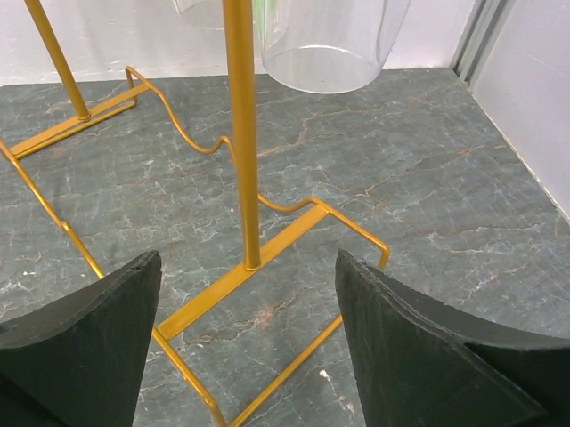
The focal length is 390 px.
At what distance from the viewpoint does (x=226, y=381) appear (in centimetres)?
24.7

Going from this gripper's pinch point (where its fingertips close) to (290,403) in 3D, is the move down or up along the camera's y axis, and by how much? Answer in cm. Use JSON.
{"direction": "down", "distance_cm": 10.2}

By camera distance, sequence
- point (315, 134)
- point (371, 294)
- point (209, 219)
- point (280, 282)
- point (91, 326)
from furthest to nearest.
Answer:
point (315, 134) → point (209, 219) → point (280, 282) → point (371, 294) → point (91, 326)

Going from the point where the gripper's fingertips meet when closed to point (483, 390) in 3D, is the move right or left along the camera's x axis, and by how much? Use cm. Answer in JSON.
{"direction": "right", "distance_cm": 4.4}

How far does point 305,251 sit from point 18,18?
0.429m

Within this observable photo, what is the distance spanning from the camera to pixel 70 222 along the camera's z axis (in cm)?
32.2

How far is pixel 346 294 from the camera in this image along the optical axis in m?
0.135

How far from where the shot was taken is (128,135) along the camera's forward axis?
40.3 cm

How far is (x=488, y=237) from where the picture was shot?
0.337 meters

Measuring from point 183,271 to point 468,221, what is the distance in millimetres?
246

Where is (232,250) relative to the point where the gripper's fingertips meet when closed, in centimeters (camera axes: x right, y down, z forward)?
(-2.9, 1.3, 16.5)

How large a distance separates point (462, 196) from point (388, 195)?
0.222 feet

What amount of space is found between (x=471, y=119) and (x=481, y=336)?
0.434 meters

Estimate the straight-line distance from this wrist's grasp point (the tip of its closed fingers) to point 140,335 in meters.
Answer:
0.049

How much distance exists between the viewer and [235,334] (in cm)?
26.7

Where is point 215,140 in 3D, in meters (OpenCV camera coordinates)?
(-0.074, -0.078, 0.404)

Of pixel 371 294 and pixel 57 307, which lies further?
pixel 371 294

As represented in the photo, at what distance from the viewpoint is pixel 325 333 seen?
0.881 ft

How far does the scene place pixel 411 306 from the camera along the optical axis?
9.2 centimetres

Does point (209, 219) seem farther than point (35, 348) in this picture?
Yes

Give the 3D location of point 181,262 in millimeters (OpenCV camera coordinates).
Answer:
(-84, 40, 302)

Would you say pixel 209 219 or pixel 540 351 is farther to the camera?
pixel 209 219

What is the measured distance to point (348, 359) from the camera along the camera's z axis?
0.262 meters

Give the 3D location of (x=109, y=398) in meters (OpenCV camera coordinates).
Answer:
(-0.044, 0.046, 0.091)

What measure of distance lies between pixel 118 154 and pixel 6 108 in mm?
178

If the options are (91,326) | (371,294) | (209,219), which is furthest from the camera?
(209,219)

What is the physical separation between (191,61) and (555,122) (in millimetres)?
417
